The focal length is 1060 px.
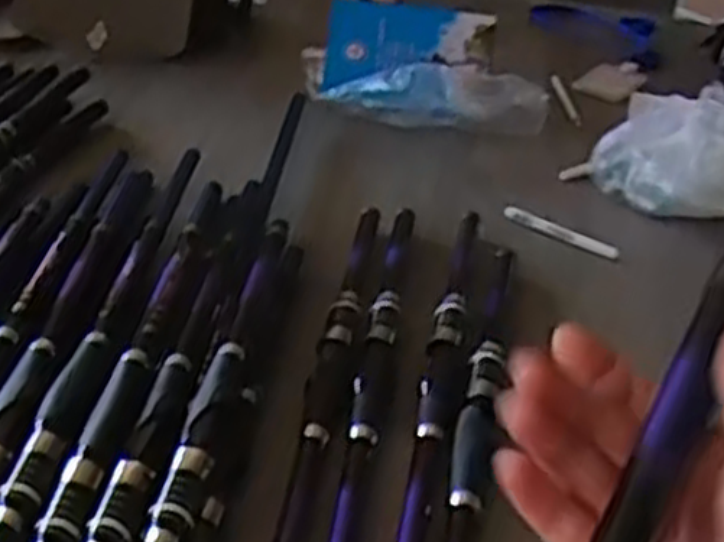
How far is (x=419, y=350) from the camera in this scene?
0.867 m

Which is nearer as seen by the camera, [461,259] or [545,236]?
[461,259]

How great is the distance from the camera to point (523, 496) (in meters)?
0.355

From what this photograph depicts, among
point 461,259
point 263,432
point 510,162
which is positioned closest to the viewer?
point 263,432

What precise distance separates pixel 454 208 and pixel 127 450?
0.531 m

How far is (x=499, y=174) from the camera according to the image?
1.159 meters

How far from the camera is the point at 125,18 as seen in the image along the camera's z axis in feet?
4.439

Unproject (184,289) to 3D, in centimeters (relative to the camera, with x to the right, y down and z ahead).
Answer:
(-14.3, 1.5, 84.7)

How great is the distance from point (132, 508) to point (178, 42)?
2.809 feet

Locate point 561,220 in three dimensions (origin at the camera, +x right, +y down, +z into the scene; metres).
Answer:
(0.216, -0.055, 1.158)

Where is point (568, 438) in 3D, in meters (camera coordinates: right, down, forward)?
(0.068, 0.055, 0.356)

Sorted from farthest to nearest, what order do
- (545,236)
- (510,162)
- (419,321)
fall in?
(510,162)
(545,236)
(419,321)

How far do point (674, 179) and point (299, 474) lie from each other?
23.85 inches

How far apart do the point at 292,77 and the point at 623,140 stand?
39.4 cm

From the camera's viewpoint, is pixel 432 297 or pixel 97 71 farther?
pixel 97 71

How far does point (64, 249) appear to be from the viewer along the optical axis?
86.6 cm

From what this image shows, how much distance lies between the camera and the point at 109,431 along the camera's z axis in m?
0.685

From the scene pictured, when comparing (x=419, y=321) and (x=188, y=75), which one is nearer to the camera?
(x=419, y=321)

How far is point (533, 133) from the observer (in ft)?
4.253

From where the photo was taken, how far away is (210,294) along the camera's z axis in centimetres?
87.6

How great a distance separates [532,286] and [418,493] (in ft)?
1.017

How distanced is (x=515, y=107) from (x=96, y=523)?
0.826m

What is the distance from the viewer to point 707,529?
342 mm
